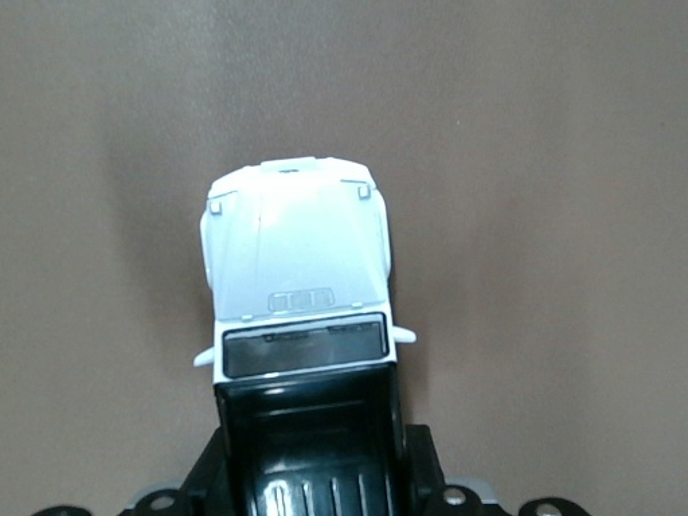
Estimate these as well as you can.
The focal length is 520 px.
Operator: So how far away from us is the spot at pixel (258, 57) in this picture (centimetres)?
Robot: approximately 16.1 cm
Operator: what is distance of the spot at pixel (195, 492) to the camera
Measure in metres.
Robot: approximately 0.123 m
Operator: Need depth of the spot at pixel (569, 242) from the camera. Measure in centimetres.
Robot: approximately 17.3 cm
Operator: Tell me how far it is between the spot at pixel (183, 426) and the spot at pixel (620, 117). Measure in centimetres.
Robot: approximately 17.8 cm
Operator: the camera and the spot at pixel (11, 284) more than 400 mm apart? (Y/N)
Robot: N
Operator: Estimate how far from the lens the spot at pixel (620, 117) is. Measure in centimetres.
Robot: approximately 16.9 cm
